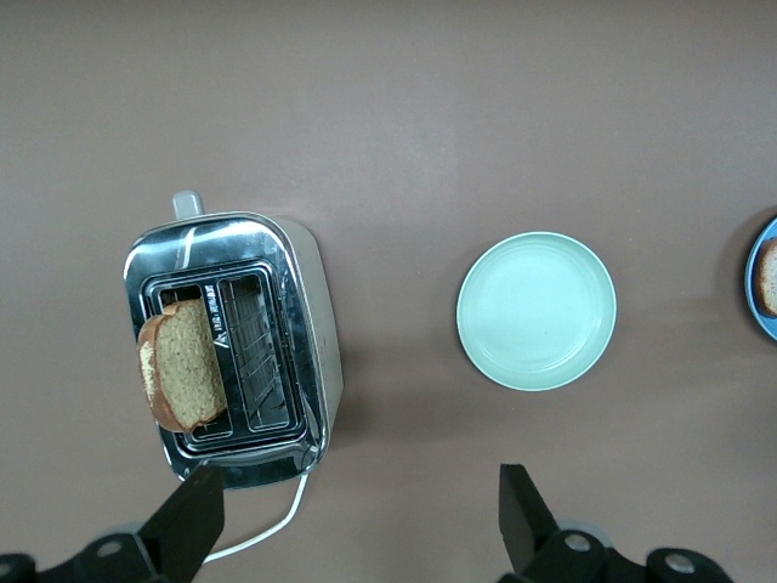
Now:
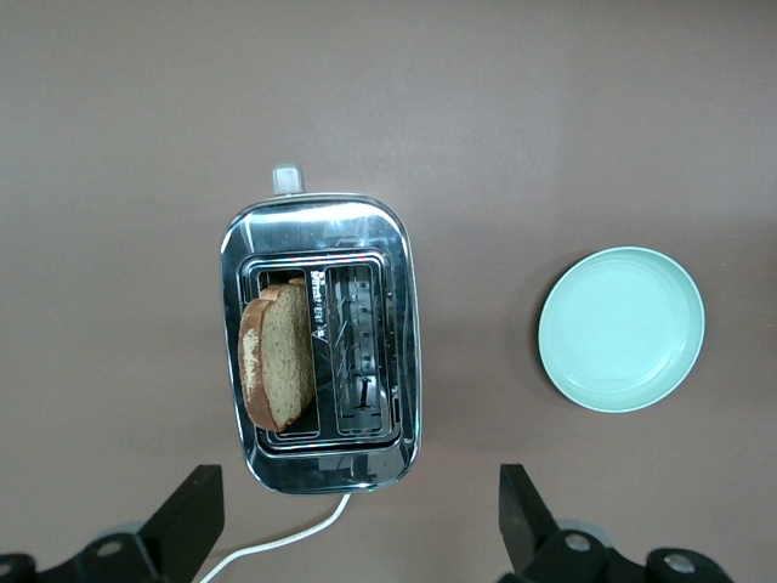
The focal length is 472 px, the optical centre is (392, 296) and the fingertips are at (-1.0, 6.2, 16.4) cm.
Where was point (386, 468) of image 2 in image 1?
[299, 458]
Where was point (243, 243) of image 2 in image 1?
[142, 266]
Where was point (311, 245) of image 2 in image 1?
[202, 262]
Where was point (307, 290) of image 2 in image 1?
[204, 303]
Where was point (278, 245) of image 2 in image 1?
[172, 265]
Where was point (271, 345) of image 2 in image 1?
[170, 355]
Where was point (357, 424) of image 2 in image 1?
[267, 421]
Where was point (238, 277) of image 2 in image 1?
[141, 297]
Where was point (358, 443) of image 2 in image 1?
[269, 439]
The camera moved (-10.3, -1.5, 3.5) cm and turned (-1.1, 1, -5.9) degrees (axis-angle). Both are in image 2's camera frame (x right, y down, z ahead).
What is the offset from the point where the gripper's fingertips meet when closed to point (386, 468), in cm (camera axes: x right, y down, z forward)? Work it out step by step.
Match in image 1: (299, 458)
Lens distortion: small
Without the rotation = (299, 458) rotated by (1.1, -1, 5.9) degrees = (275, 438)
Disparity in x = 275 - 386 = -111 px
Pixels from centre = 275 - 392 = -117 px
Depth = (focal length × move right - pixels from centre × move ahead) / disparity = (472 × (-10.3) - (-117) × 3.5) / (-111) = (-4861.6 - (-409.5)) / (-111) = -4452.1 / (-111) = 40.1 cm
Right of the camera = (x - centre x) × depth / focal length = (386 - 392) × 40.1 / 472 = -0.5 cm
Down from the camera = (y - centre y) × depth / focal length = (468 - 296) × 40.1 / 472 = 14.6 cm
Offset = (right, down, depth) - fingertips = (-0.5, 14.6, 40.1) - (-1.0, 6.2, 16.4) = (0.5, 8.4, 23.7) cm
Between the fingers? no
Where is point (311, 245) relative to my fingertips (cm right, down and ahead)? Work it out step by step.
Match in image 1: (202, 262)
Lens distortion: small
Without the rotation = (202, 262) rotated by (1.1, -1, 5.9) degrees = (197, 233)
Disparity in x = 197 - 311 = -114 px
Pixels from centre = 197 - 392 = -195 px
Depth = (focal length × move right - pixels from centre × move ahead) / disparity = (472 × (-10.3) - (-195) × 3.5) / (-114) = (-4861.6 - (-682.5)) / (-114) = -4179.1 / (-114) = 36.7 cm
Right of the camera = (x - centre x) × depth / focal length = (311 - 392) × 36.7 / 472 = -6.3 cm
Down from the camera = (y - centre y) × depth / focal length = (245 - 296) × 36.7 / 472 = -4.0 cm
Offset = (right, down, depth) - fingertips = (-6.3, -4.0, 36.7) - (-1.0, 6.2, 16.4) = (-5.3, -10.2, 20.3) cm
Between the fingers? no
